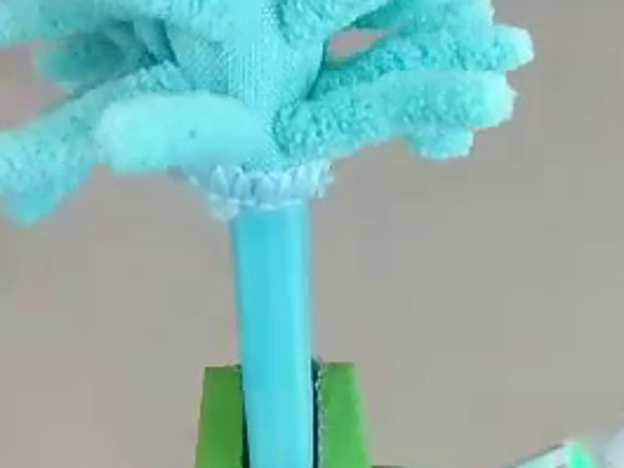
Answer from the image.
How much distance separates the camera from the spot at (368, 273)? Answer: Looks like 56.9 centimeters.
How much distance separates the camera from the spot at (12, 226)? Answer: Looks like 45.4 centimeters.
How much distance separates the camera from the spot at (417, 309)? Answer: Looks like 59.4 centimeters.
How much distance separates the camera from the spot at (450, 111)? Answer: Looks like 10.4 centimeters.
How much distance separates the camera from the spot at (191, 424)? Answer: Looks like 52.7 centimeters.
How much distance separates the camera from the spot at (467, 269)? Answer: Looks like 60.8 centimeters.
